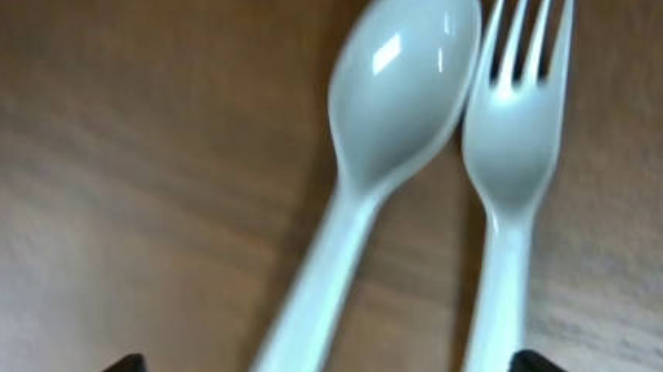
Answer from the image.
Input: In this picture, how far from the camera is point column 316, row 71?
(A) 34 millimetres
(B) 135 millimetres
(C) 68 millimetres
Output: B
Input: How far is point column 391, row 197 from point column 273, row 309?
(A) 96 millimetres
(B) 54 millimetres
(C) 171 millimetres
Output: B
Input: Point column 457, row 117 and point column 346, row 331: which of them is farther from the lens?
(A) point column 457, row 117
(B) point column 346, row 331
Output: B
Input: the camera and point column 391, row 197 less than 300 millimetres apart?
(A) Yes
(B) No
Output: A
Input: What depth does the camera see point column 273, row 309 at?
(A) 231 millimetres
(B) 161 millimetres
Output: B
